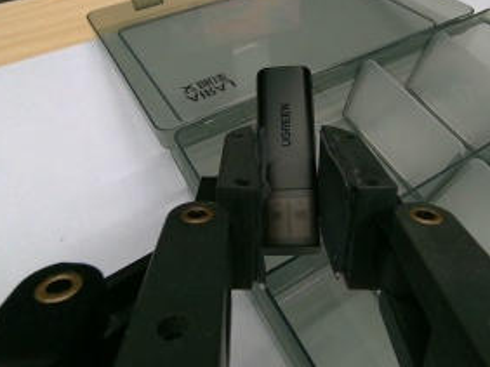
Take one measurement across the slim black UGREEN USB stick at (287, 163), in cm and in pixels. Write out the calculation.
Real size ≈ 5.4 cm
Opposite edges: (283, 66), (291, 252)
Apparent size = √((291 - 283)² + (252 - 66)²) = 186 px
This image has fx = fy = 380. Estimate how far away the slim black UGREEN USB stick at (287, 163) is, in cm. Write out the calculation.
Depth = focal length × real size / apparent size = 380 × 5.4 / 186 = 11.0 cm
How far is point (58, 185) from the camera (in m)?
0.173
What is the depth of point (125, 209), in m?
0.169
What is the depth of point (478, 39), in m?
0.211
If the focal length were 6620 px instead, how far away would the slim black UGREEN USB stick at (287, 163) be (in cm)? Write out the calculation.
Depth = focal length × real size / apparent size = 6620 × 5.4 / 186 = 192.2 cm
